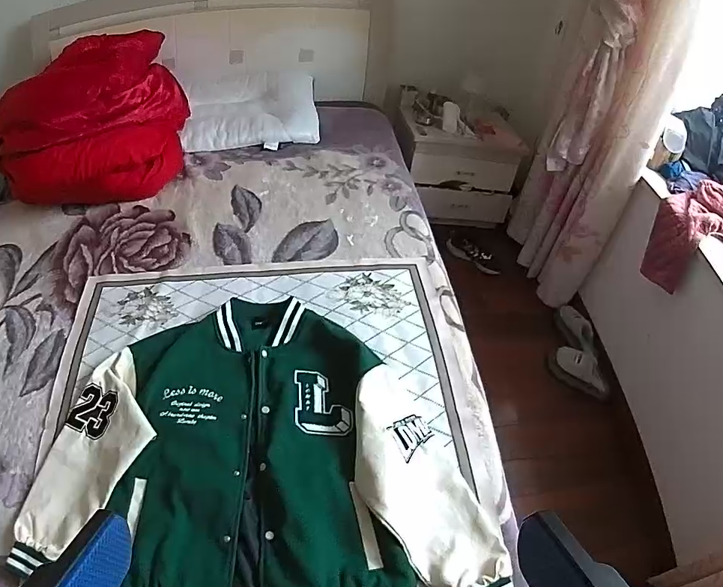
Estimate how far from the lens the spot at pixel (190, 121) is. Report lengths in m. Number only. 1.460
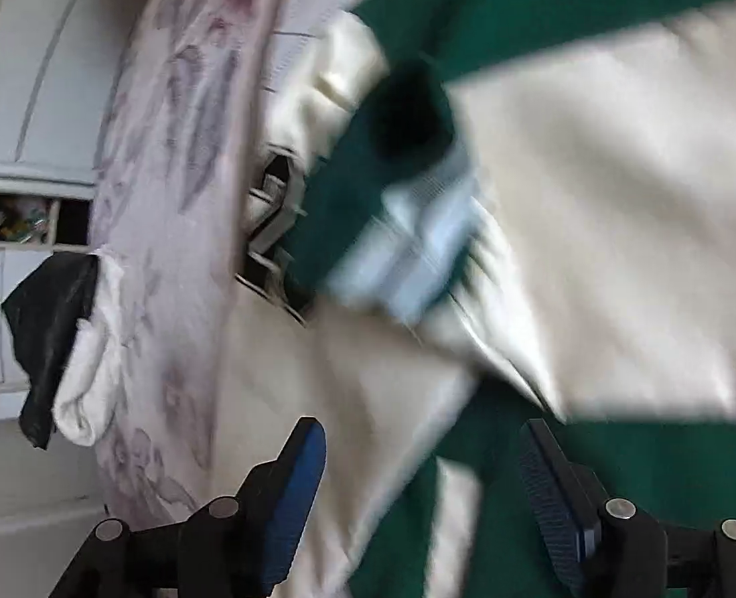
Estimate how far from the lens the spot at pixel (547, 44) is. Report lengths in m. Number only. 0.136
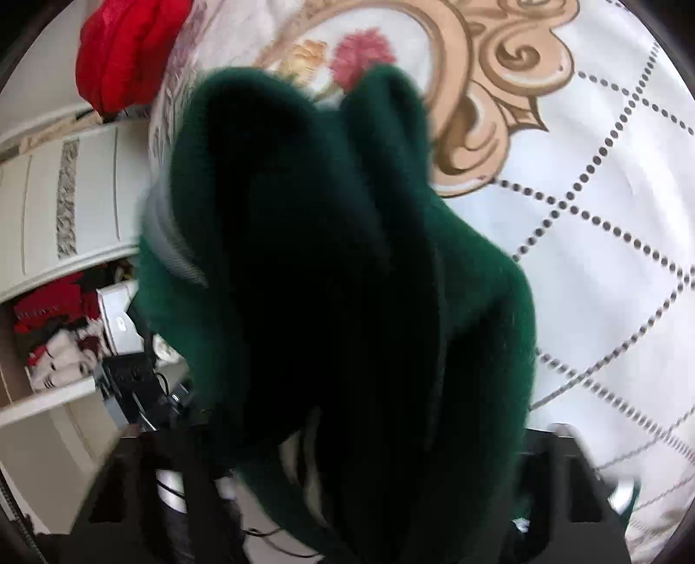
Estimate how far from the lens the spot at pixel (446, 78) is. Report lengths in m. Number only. 0.088
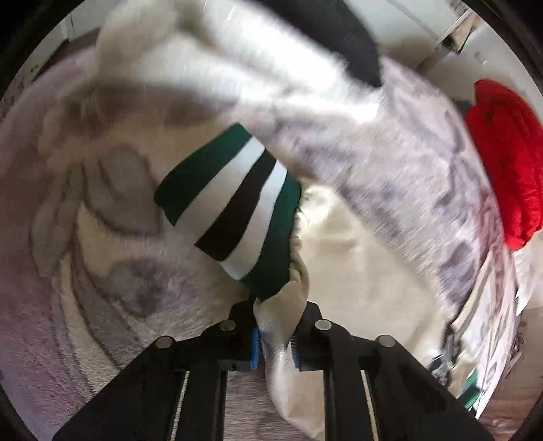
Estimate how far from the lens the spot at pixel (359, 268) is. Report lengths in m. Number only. 0.130
